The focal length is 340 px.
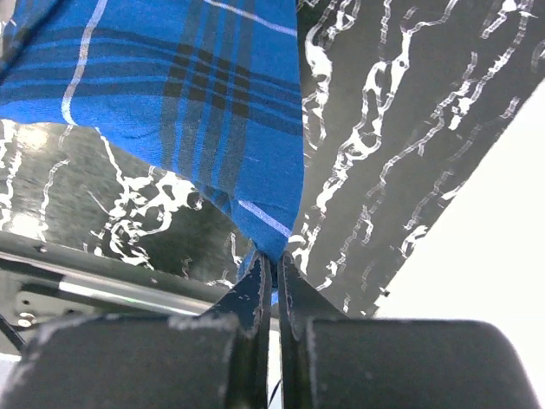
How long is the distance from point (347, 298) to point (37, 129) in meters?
0.33

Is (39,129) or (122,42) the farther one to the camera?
(39,129)

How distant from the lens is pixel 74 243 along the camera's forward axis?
1.013 feet

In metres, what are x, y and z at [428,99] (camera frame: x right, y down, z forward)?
(0.126, -0.085, 0.270)

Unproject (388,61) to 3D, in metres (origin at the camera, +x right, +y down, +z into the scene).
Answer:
(0.087, -0.107, 0.254)

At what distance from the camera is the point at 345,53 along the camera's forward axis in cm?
24.8

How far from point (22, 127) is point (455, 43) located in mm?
330

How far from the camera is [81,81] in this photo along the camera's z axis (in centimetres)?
21.3

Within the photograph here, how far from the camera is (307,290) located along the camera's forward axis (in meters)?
0.09

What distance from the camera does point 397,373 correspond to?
30mm

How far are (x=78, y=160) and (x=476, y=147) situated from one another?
336 mm

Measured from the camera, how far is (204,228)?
1.026 ft

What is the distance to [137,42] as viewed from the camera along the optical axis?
0.691ft

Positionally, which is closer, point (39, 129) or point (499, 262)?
point (39, 129)

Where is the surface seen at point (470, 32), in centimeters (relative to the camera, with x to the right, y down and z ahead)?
(14.6, -12.8, 24.8)

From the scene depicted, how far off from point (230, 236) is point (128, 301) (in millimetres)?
132

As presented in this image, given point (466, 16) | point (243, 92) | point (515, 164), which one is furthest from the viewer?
point (515, 164)

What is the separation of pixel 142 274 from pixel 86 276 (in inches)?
2.23

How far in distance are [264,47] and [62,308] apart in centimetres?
30.8

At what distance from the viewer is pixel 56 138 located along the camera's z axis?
0.858 ft

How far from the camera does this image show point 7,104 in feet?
0.70

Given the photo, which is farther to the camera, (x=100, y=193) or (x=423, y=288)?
(x=423, y=288)

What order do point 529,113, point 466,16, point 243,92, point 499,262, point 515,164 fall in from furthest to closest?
point 499,262 → point 515,164 → point 529,113 → point 466,16 → point 243,92
